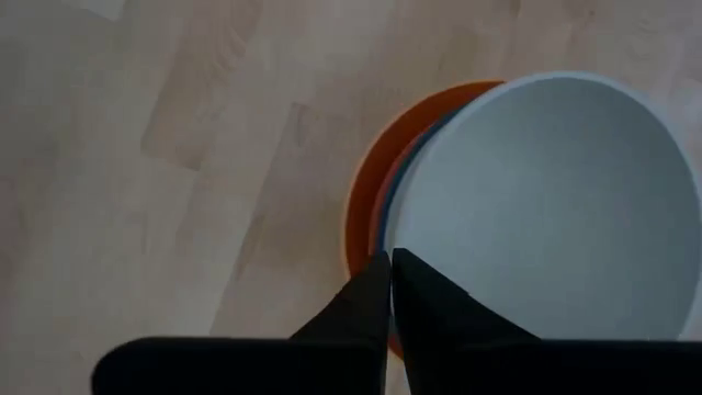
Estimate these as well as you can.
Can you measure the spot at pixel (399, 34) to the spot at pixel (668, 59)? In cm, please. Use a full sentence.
The distance from the spot at pixel (399, 34) to the spot at pixel (668, 59) is 19.9 cm.
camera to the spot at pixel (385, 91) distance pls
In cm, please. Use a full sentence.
The distance between the lens and the spot at pixel (385, 91) is 24.1 cm.
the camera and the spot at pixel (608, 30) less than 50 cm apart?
yes
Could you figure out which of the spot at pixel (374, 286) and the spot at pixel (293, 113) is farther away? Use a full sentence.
Of the pair the spot at pixel (374, 286) and the spot at pixel (293, 113), the one farther out is the spot at pixel (293, 113).
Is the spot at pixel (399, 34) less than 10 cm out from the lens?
no
